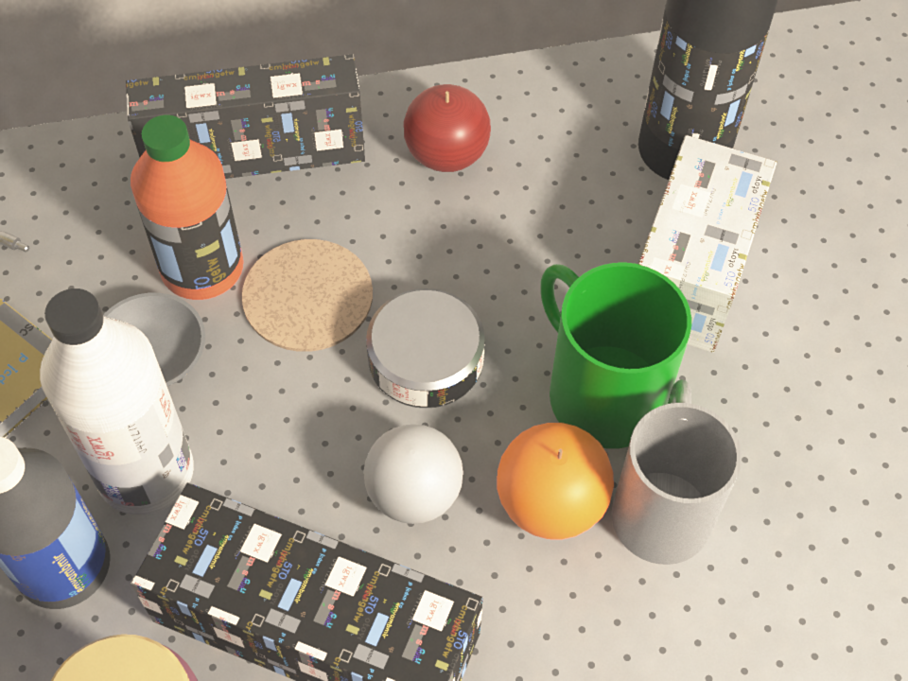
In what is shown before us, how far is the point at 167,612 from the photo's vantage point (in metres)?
0.822

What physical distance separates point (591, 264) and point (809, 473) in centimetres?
22.7

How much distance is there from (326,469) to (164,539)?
0.470 ft

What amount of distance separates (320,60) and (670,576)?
18.27 inches

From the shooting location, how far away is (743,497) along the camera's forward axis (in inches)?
35.82

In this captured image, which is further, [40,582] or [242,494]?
[242,494]

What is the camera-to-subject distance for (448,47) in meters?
1.620

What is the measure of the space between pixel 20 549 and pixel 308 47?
0.931m

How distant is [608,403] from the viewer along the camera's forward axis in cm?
87.1

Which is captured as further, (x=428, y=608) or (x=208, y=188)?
(x=208, y=188)

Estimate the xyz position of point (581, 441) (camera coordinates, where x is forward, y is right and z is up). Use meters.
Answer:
(0.856, 0.083, -0.066)

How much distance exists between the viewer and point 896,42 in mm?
1129

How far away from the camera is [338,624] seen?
0.785 m

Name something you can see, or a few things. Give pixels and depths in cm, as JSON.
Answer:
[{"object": "box", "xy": [707, 229], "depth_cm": 92.9}, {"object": "ball", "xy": [413, 474], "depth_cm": 84.7}]

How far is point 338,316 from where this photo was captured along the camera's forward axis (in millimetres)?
977

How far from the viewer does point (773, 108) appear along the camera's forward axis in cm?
109.0

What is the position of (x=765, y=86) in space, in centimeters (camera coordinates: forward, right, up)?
(110.2, 26.3, 21.4)

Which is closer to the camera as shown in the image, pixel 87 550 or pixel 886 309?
pixel 87 550
